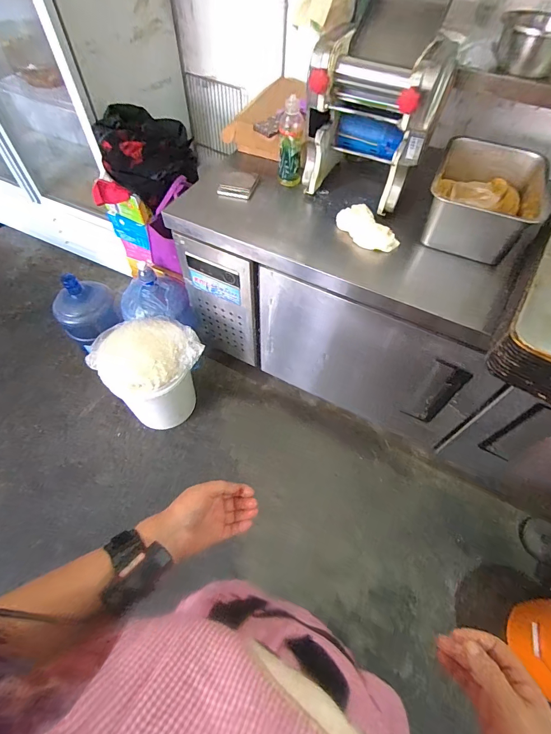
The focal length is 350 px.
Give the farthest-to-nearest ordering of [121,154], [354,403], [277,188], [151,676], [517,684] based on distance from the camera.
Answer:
[354,403] → [121,154] → [277,188] → [517,684] → [151,676]

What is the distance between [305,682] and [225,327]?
3.897ft

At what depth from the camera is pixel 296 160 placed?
1.060 m

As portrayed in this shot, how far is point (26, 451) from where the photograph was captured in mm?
1472

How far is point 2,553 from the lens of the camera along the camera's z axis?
4.169 ft

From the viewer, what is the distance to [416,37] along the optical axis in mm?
863

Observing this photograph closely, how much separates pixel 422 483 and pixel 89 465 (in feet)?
4.304

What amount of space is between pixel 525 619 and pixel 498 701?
1.053 metres

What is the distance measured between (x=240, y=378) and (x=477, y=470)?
3.407ft

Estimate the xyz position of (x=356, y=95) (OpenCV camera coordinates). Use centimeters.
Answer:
(20.4, -68.1, 87.6)

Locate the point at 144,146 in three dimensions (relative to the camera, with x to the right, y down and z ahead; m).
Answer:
(-0.477, -0.803, 1.271)

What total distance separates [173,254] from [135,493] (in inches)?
37.12

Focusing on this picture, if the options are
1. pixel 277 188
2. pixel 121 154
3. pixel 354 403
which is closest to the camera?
pixel 277 188

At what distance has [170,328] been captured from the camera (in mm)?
1226

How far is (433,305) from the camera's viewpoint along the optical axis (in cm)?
104.4

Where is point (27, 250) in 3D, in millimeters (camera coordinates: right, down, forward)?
(-1345, -634, 1898)

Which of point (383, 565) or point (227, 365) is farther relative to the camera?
point (227, 365)

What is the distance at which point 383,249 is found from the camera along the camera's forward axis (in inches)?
36.84

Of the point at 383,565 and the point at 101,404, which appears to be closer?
the point at 383,565

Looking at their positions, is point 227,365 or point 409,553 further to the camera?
point 227,365

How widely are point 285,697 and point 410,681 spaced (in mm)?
1146

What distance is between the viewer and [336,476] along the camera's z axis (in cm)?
141.6

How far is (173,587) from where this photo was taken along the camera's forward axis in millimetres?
1105
